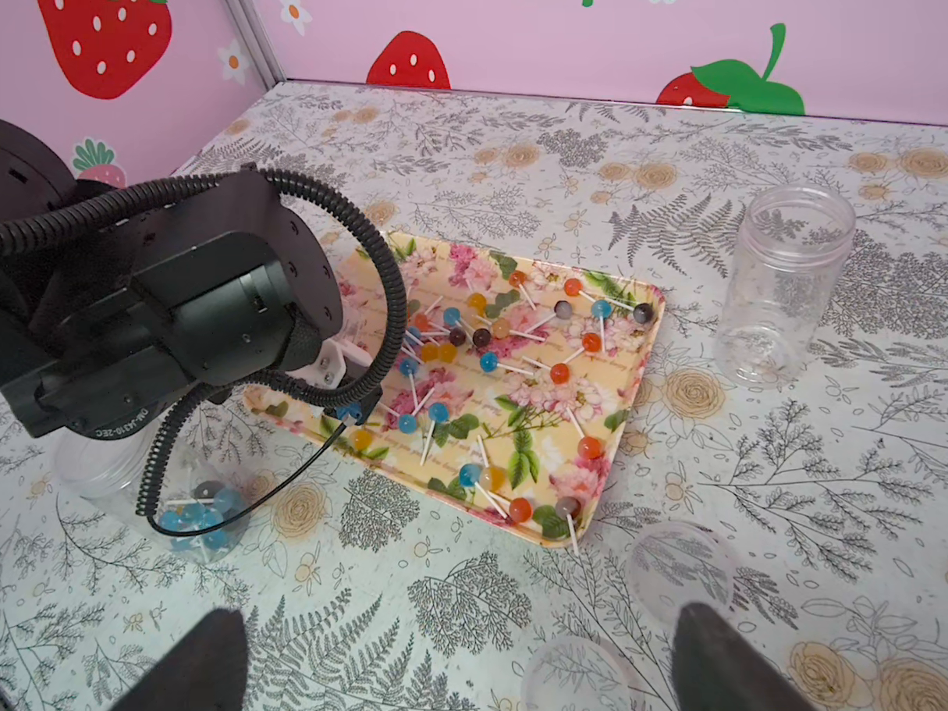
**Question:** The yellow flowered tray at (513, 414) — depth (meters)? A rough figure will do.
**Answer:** 0.38m

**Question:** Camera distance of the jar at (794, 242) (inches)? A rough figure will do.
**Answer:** 12in

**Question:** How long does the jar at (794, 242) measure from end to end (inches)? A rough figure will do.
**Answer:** 5in

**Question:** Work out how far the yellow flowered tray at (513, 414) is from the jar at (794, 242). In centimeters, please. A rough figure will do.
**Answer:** 20cm

